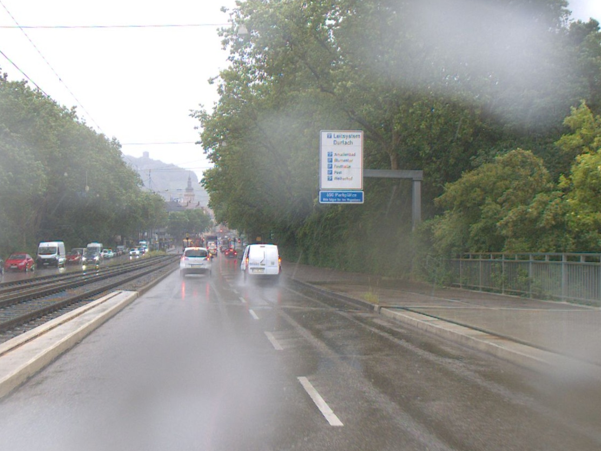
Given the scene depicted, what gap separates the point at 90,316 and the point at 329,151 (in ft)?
75.0

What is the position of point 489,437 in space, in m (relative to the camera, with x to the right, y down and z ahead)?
(1.58, 1.69, 7.44)

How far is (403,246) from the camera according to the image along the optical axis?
40379mm

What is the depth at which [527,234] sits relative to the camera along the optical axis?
26902 millimetres

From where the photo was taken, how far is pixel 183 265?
48.0 meters

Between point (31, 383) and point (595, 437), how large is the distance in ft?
19.7

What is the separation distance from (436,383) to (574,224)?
16.3 metres

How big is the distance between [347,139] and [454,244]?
28.9 ft

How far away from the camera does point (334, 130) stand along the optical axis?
1532 inches

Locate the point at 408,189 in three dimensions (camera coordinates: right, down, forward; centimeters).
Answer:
(501, -158, 4147)

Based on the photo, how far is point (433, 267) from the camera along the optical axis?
3655 centimetres

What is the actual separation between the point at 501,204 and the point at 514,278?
3351mm

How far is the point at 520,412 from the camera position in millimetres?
8494

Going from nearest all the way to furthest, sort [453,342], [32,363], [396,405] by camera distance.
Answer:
[396,405] < [32,363] < [453,342]

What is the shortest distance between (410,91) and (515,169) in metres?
12.2

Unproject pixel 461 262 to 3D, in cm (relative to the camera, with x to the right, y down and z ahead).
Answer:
(568, 127, 3147)

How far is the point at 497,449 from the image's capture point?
275 inches

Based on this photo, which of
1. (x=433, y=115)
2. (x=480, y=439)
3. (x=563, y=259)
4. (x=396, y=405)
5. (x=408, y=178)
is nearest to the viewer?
(x=480, y=439)

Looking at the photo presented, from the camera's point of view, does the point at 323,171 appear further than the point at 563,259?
Yes

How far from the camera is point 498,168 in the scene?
30.4 meters

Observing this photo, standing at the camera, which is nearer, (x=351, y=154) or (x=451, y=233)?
(x=451, y=233)

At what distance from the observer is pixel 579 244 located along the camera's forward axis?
25.8m
